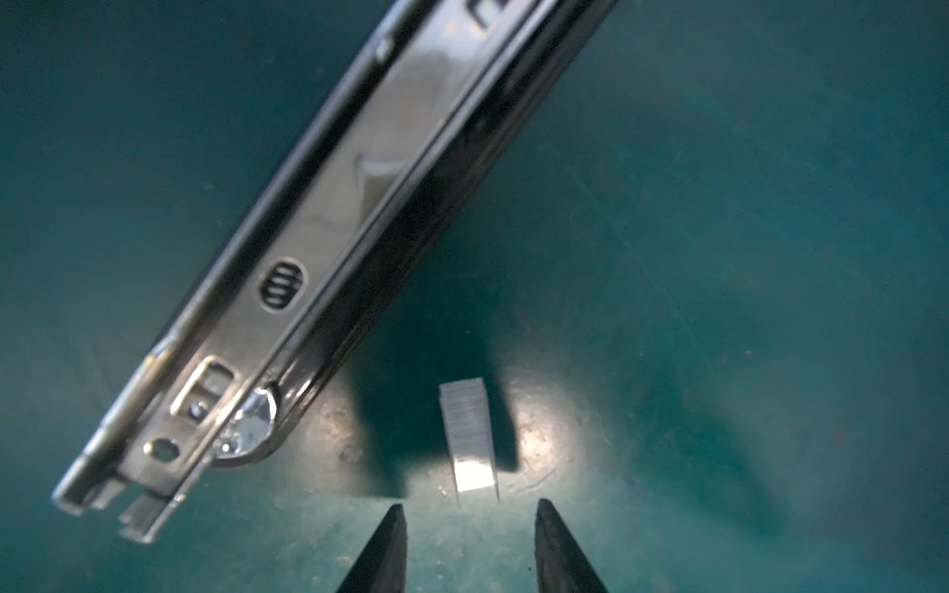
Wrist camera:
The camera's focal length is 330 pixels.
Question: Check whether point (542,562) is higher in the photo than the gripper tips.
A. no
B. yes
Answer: A.

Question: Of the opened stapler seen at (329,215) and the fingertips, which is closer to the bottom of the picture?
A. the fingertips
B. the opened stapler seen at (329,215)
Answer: A.

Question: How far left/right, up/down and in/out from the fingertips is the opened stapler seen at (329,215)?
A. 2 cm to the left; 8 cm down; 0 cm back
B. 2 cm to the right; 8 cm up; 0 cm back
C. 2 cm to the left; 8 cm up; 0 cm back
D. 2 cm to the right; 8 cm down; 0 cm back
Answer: C.

